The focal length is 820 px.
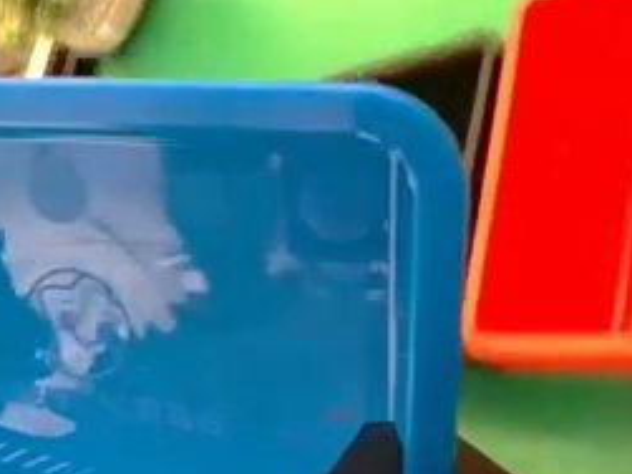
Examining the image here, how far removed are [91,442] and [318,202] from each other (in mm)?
78

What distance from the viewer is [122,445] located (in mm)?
173

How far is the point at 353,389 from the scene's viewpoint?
0.495 ft

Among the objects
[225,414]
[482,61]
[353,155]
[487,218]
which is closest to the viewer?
[353,155]

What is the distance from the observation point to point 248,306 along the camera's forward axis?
0.506 ft

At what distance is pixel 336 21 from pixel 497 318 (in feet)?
0.93

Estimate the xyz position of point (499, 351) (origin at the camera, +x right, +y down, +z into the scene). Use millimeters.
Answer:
(48, 30, 214)

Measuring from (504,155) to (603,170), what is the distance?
48 millimetres

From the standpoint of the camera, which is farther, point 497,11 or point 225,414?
point 497,11

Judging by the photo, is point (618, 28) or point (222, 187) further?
point (618, 28)

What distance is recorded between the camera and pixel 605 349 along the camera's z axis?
192 mm

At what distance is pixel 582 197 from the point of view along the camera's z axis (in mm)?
258

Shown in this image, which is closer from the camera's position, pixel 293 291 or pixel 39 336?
pixel 293 291

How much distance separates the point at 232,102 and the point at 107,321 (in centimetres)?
9.9

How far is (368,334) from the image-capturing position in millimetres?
147

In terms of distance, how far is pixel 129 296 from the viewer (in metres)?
0.16

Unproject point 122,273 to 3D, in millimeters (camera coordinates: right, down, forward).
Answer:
(-38, 7, 162)

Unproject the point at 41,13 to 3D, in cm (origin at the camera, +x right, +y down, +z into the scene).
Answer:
(-20.6, -16.6, 63.1)

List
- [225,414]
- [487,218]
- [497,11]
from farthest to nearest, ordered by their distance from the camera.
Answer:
[497,11] > [487,218] > [225,414]

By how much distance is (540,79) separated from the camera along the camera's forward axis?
252 mm

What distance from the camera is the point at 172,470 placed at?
0.559ft

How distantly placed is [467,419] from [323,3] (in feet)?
0.91

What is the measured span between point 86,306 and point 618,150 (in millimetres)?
186
